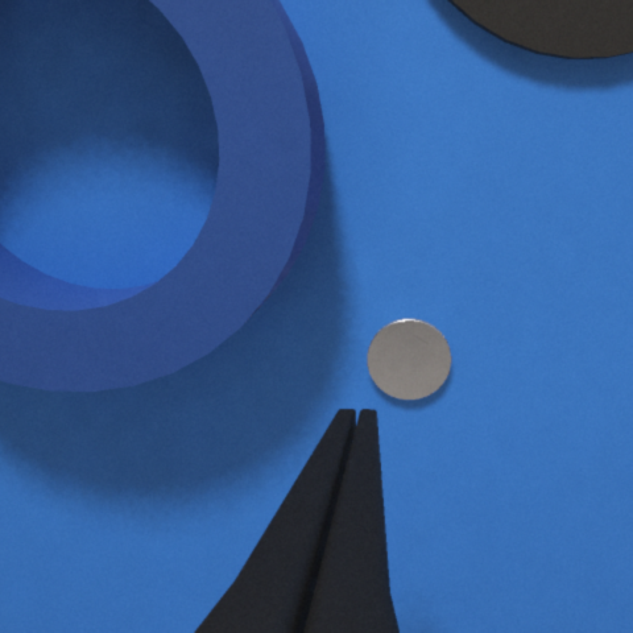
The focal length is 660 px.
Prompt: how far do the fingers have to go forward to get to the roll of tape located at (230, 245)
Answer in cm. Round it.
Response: 2 cm along the approach axis.

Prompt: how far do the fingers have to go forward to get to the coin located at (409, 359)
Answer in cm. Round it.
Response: 4 cm along the approach axis.

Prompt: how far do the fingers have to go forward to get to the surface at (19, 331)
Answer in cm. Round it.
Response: 2 cm along the approach axis.

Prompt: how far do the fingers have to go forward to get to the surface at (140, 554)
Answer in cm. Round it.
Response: 4 cm along the approach axis.

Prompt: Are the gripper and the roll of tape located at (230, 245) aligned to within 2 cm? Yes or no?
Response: No.

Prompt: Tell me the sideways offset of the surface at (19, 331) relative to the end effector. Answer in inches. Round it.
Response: Looks like 3 in to the left.

